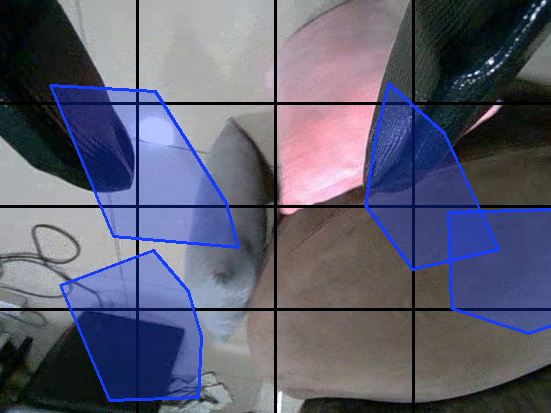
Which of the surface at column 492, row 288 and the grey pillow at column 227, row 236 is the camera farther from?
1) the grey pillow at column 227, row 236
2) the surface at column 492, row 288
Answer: 1)
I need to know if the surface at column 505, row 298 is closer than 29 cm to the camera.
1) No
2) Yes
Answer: 1)
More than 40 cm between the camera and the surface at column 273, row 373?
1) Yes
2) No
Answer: 1)
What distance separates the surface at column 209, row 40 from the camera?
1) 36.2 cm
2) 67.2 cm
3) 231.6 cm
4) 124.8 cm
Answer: 2)
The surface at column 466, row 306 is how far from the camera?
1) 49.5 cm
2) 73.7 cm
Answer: 1)
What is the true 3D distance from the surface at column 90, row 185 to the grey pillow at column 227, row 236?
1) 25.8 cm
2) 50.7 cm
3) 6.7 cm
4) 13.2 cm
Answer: 2)
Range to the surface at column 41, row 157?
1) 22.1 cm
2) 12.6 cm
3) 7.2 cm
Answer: 3)
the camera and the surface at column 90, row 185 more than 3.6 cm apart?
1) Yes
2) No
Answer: 1)
